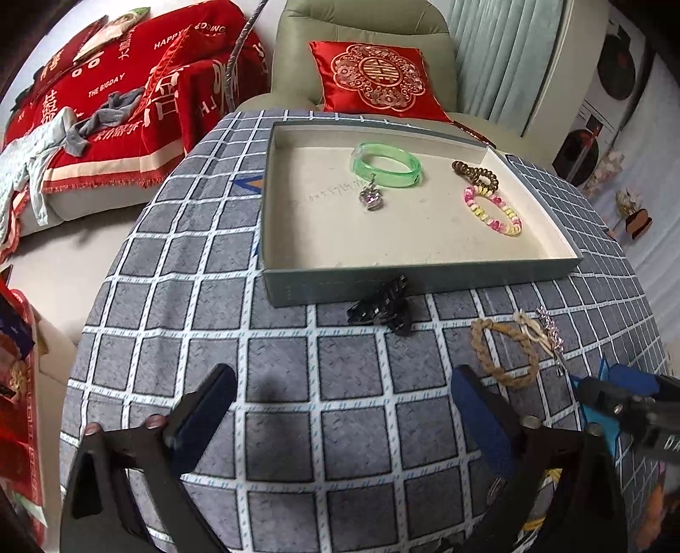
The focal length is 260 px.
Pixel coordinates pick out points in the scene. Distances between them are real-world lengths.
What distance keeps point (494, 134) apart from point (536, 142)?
374 mm

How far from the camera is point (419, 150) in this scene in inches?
11.48

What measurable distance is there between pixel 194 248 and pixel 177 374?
0.097 m

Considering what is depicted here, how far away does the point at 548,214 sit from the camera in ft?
0.724

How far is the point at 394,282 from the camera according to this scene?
14.5 centimetres

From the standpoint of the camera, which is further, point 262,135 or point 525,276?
point 262,135

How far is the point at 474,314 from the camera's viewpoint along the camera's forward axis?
0.170 m

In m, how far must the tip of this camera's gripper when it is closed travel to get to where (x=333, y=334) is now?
0.023

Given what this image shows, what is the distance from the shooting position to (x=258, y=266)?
0.172 meters

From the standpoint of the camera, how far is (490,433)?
0.225 ft

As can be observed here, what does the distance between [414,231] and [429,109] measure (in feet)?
2.440

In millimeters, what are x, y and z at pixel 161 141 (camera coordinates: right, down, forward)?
(-539, -443, 545)

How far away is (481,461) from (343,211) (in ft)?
0.670

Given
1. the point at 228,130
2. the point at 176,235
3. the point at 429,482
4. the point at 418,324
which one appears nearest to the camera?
the point at 429,482

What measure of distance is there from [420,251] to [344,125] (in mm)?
180

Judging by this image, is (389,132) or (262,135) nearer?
(389,132)

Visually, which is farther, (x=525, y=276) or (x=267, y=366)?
(x=525, y=276)

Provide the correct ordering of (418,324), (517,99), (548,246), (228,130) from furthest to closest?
1. (517,99)
2. (228,130)
3. (548,246)
4. (418,324)

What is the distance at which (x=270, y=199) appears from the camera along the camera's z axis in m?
0.191

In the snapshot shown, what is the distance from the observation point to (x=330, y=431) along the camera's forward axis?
120 mm

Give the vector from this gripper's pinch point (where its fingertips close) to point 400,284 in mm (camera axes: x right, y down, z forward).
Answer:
(32, -38, 12)

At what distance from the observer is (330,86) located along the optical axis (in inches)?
24.60

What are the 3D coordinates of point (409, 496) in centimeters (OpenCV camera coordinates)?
(3.4, 10.6, 10.2)

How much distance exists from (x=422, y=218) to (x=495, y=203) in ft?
0.387

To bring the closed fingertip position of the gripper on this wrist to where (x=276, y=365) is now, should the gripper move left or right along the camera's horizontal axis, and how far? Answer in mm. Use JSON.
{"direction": "left", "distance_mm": 36}

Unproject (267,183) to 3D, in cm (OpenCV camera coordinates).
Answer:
(-5.7, -8.1, 18.2)

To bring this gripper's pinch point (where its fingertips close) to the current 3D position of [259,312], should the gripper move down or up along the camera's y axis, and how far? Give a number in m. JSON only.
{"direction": "up", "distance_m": 0.022}
